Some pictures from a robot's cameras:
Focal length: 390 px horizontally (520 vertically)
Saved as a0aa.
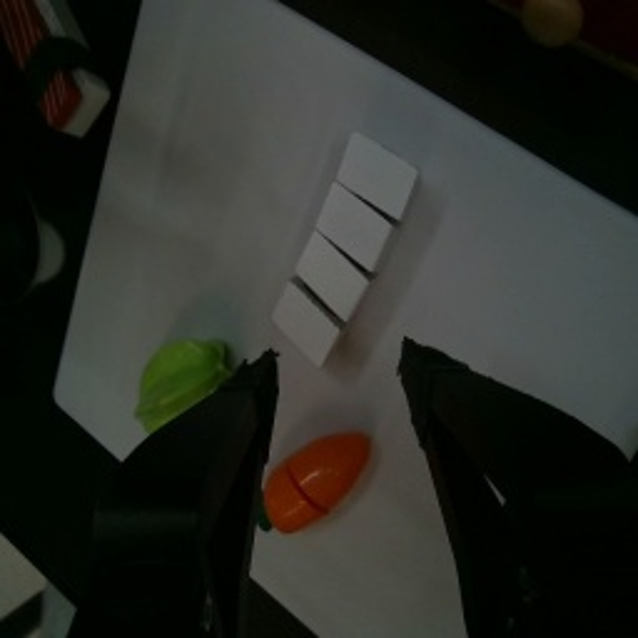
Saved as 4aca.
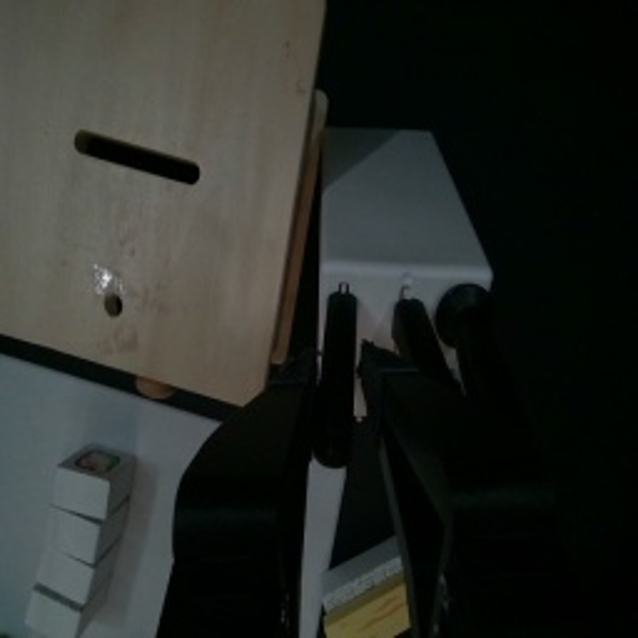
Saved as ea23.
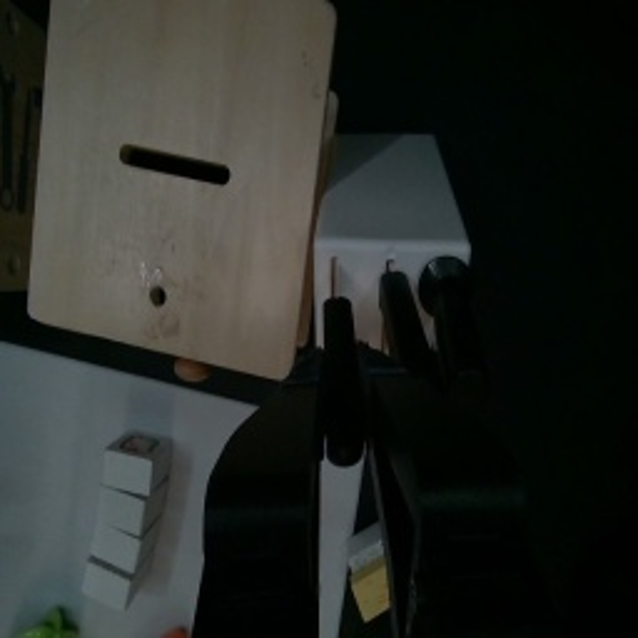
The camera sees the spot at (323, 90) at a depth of 7.5 inches.
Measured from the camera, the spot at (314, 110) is 7.6 inches away.
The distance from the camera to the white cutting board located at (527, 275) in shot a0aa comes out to 8.5 inches.
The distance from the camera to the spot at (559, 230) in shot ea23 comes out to 11.4 inches.
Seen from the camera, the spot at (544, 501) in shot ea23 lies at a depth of 11.9 inches.
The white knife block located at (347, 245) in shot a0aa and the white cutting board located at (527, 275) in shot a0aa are 4.0 inches apart.
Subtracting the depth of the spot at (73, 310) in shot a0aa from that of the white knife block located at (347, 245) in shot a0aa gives -4.5 inches.
